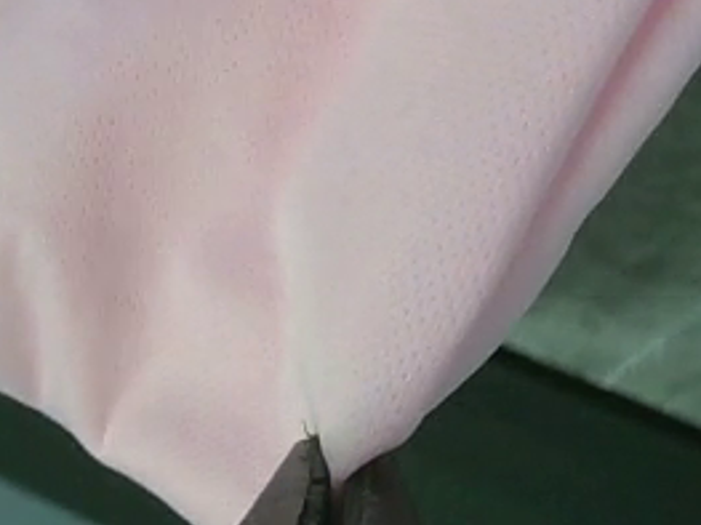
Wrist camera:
In the real scene, the spot at pixel x=622, y=326 and the spot at pixel x=499, y=265 are separated by 8 centimeters, point to point.
The spot at pixel x=406, y=75 sits 15 centimeters from the camera.
Seen from the camera, the spot at pixel x=107, y=163 lies at a depth of 18 centimeters.
In terms of distance to the camera, between the spot at pixel x=622, y=326 and the spot at pixel x=513, y=11 the larger belongs to the spot at pixel x=622, y=326.
Checking the spot at pixel x=254, y=217 against the spot at pixel x=499, y=265, the farther from the camera turns out to be the spot at pixel x=254, y=217.
As far as I can tell, the spot at pixel x=217, y=131 is 17 centimeters from the camera.
